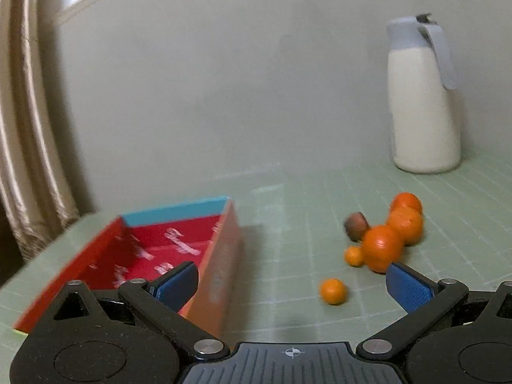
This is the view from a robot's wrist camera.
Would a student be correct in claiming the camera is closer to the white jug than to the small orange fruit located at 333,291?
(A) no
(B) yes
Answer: (A)
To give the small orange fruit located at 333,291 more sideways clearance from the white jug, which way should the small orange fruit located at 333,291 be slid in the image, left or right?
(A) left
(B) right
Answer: (A)
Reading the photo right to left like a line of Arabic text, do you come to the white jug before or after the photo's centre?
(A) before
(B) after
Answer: (A)
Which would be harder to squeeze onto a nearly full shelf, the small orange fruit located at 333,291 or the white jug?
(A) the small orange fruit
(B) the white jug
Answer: (B)
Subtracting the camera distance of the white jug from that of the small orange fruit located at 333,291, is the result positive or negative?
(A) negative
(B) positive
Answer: (A)
